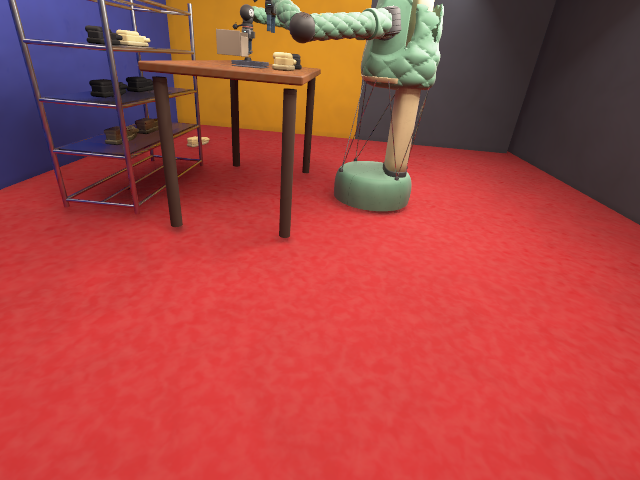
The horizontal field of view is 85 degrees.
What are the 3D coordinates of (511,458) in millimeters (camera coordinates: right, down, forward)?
(493, 562, 904)

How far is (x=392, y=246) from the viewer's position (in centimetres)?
190.1

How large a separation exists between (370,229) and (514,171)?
2.376m

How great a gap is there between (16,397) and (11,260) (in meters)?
0.822

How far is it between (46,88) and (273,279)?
224.7 centimetres

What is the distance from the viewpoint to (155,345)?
114.4cm

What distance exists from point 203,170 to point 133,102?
1003 mm

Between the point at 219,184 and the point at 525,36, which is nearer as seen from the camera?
the point at 219,184

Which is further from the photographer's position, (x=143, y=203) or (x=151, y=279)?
(x=143, y=203)

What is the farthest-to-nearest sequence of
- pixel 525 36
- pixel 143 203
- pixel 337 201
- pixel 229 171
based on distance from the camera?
pixel 525 36, pixel 229 171, pixel 337 201, pixel 143 203

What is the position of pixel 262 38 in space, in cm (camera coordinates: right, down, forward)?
(-65.0, -227.9, 397.4)

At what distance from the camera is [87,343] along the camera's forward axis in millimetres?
1128

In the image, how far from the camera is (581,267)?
186.3cm

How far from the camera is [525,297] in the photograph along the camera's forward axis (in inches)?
61.70

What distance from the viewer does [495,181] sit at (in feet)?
10.541

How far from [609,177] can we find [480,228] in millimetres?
1509

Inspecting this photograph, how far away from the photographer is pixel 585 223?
244.7 cm

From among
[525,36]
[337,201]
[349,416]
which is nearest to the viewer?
[349,416]

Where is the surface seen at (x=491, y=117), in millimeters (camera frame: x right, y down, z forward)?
(2055, -1468, 4210)

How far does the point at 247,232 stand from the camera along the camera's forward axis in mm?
1909

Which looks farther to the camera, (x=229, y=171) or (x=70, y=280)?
(x=229, y=171)

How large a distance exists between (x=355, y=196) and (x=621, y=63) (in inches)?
99.34

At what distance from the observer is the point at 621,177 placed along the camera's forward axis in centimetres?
270.6
